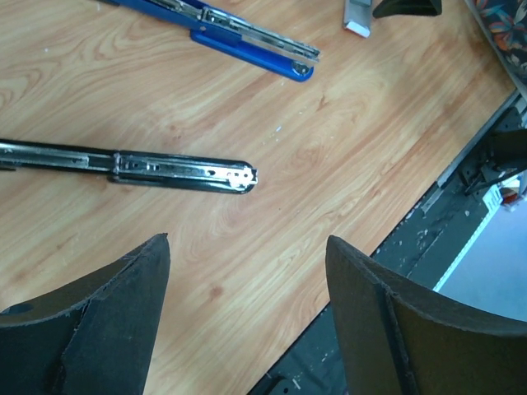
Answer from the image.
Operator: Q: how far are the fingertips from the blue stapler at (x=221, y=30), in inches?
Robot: 11.2
